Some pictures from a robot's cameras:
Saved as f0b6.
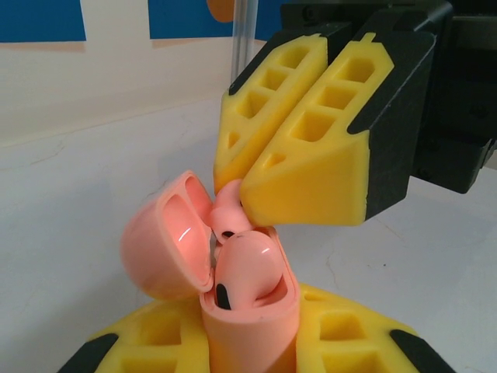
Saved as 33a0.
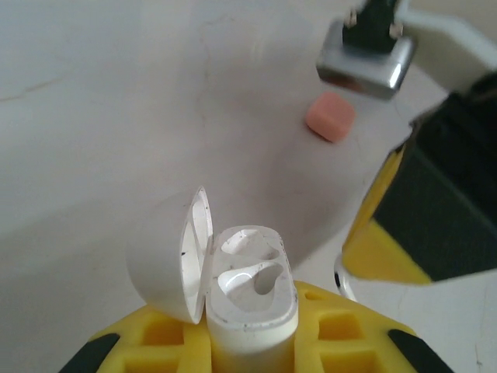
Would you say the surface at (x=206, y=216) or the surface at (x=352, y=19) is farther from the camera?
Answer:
the surface at (x=352, y=19)
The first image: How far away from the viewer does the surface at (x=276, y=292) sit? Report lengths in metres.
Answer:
0.066 meters
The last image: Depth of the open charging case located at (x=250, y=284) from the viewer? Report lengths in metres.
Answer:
0.072 meters
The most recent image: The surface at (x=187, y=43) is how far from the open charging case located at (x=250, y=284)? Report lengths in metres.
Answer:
0.295 meters
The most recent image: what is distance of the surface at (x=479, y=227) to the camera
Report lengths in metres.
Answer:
0.115 meters
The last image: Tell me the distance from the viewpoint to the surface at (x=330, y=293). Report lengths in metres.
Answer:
0.078 meters
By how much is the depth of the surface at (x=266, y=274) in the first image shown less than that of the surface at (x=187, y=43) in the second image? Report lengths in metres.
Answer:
0.244 meters
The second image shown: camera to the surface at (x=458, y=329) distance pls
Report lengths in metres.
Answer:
0.221 meters
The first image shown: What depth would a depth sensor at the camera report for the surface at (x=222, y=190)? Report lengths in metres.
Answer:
0.093 meters
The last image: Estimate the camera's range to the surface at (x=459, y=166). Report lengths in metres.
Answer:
0.119 meters
